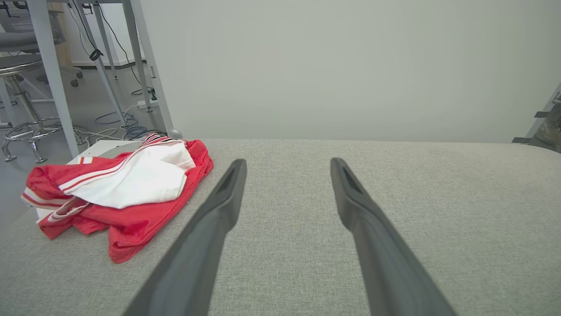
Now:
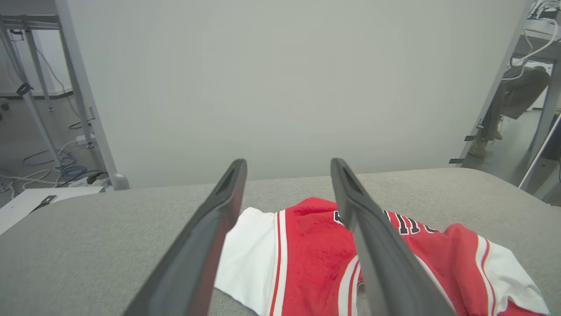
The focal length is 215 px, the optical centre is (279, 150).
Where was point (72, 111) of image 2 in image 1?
[135, 79]
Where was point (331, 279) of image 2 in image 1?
hidden
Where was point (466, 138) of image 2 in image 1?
[537, 115]
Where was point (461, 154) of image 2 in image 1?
[529, 131]
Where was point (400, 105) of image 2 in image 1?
[462, 70]
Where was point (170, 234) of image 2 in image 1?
[220, 172]
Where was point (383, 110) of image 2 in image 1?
[441, 76]
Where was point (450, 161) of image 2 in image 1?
[514, 140]
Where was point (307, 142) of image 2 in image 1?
[351, 108]
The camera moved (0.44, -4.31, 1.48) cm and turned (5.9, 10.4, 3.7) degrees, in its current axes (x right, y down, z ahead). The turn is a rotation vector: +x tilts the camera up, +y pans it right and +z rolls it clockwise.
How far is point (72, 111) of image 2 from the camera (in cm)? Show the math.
Same point in image 1: (135, 79)
Lens distortion: too large to triangulate
Depth by eye ~ 187.1 cm
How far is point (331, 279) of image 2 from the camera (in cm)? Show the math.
Same point in image 1: hidden, so can't triangulate
Depth by eye ~ 24.7 cm
